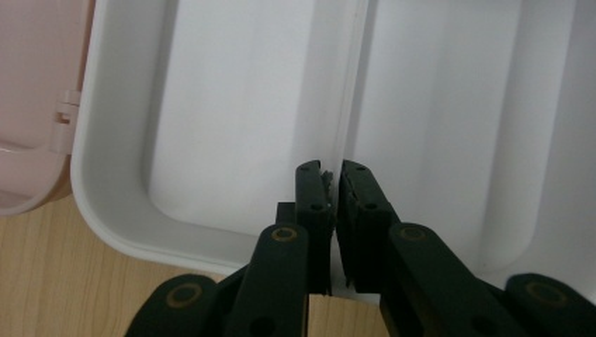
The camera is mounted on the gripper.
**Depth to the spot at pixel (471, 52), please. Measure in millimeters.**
173

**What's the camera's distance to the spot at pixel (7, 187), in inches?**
4.7

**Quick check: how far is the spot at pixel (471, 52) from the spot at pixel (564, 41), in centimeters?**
5.1

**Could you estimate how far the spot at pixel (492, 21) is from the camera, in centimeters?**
17.2

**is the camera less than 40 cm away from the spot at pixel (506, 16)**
Yes

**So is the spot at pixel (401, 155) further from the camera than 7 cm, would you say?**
Yes

